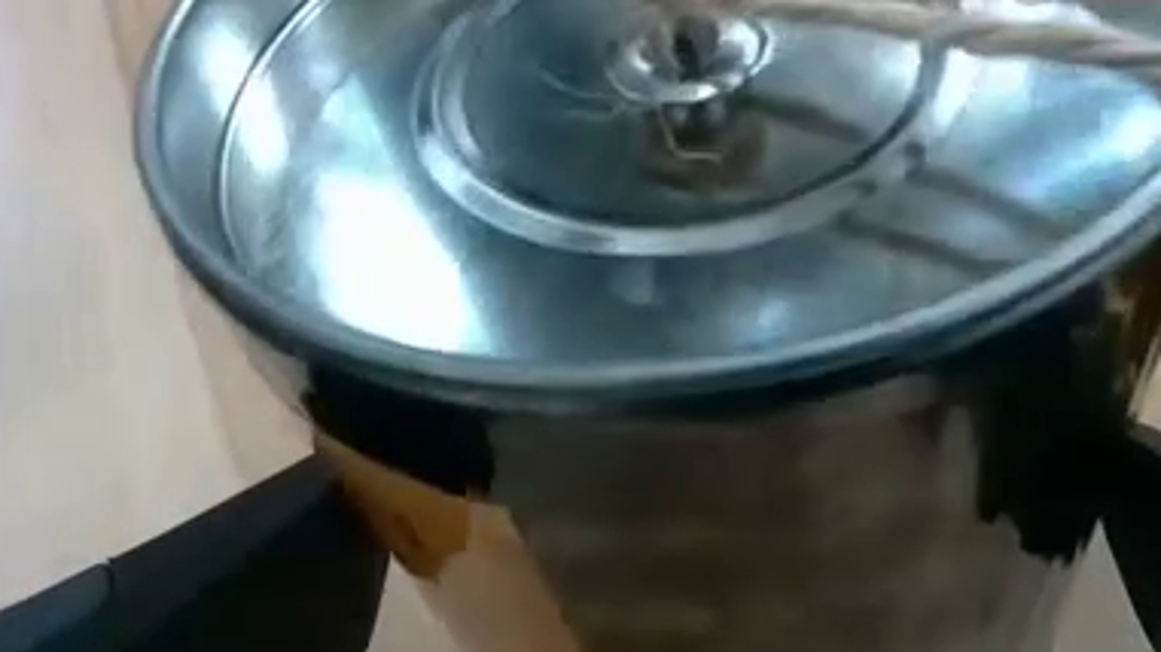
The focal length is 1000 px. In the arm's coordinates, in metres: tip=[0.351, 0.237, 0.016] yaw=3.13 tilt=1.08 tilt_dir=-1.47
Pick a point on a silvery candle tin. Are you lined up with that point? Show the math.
Silvery candle tin: pixel (687, 318)
Going straight down, the gripper lands at: (775, 485)
Error right in the image ≈ -0.002 m
Error up in the image ≈ -0.011 m (as if seen from straight overhead; perspective puts the point's pixel above the landing spot)
Image right, in the arm's axes = (cos(yaw), sin(yaw)) = (cos(3.13), sin(3.13)) = (-1.000, 0.012)
Image up, in the arm's axes = (-sin(yaw), cos(yaw)) = (-0.012, -1.000)
Move = error right × image right + error up × image up = -0.002 × (-1.000, 0.012) + (-0.011) × (-0.012, -1.000) = (0.002, 0.011) m
New position = tip + move = (0.351, 0.237) + (0.002, 0.011) = (0.353, 0.248) m
Length of the move = √(0.002² + 0.011²) = 0.011 m
Lined up (within 0.02 m)? 0.011 < 0.02, so yes
